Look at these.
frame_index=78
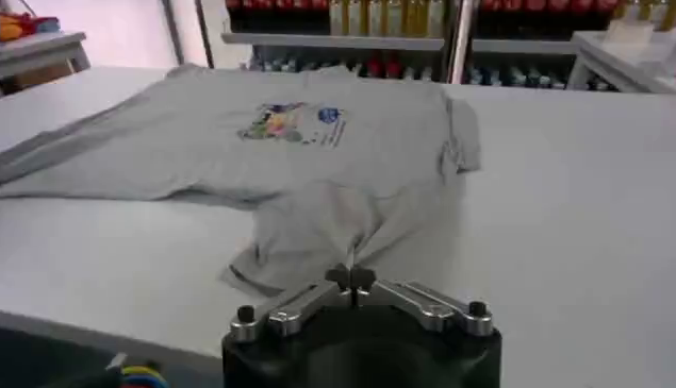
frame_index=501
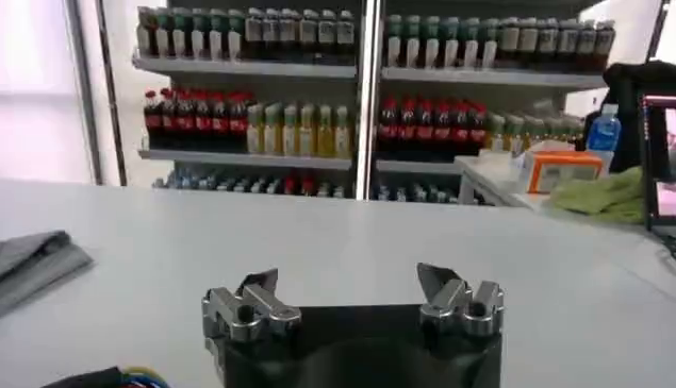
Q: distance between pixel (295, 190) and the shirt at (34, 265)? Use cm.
110
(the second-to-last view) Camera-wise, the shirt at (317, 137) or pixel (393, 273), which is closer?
pixel (393, 273)
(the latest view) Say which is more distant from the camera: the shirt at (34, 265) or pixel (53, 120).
pixel (53, 120)
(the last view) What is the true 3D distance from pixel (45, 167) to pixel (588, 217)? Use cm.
278
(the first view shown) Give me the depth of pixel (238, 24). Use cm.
146
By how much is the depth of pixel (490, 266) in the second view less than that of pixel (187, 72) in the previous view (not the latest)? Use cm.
31
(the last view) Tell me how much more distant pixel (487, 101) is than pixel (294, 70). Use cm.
26
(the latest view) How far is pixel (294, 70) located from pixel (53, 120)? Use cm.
170
